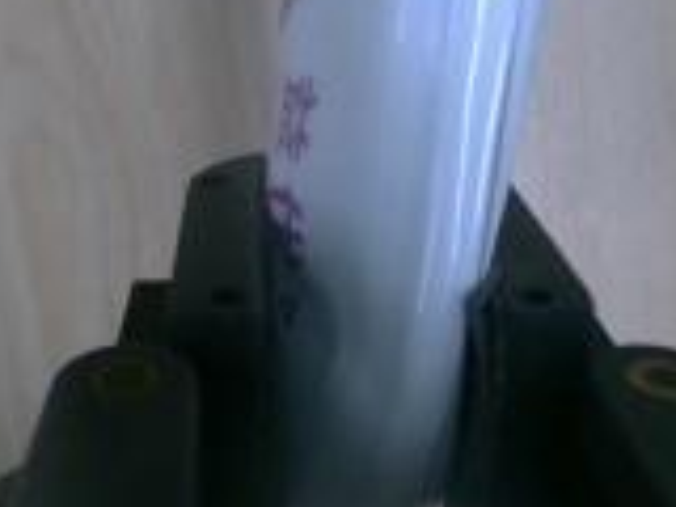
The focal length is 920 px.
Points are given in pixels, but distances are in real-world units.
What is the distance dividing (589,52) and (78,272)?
0.308ft

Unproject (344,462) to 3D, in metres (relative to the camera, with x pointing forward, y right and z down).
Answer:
(0.085, 0.000, 0.019)

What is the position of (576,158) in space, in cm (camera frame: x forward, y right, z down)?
(16.0, 4.0, -1.6)

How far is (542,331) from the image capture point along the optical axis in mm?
77

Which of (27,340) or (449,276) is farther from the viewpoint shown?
(27,340)

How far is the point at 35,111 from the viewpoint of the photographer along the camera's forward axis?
0.480 feet

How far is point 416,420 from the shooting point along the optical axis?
0.271 feet

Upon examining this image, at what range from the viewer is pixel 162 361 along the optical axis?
7.4cm

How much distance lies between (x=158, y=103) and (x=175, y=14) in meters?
0.015

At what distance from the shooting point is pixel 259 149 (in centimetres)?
15.3

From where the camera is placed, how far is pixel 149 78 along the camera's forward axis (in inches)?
5.81

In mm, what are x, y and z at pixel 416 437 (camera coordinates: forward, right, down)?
(83, 7, 16)

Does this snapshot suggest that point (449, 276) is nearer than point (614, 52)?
Yes

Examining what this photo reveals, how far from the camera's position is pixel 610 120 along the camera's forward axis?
0.159 meters

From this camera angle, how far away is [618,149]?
160 millimetres

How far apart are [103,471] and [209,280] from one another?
0.023m

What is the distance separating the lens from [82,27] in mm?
144

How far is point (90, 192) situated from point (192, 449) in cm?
9.6

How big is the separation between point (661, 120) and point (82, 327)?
105 mm
